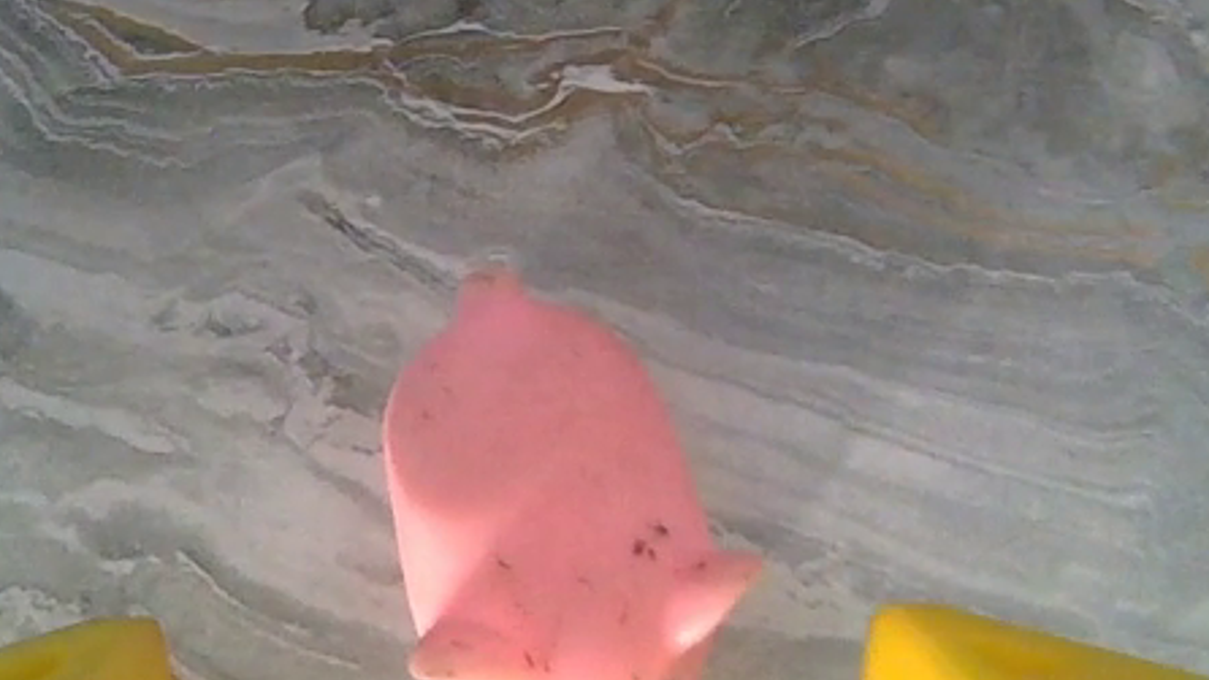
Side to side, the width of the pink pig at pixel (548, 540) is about 0.039 m.
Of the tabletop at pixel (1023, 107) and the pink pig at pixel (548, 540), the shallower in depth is the pink pig.
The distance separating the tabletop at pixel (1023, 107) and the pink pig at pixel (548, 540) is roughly 0.086 m.
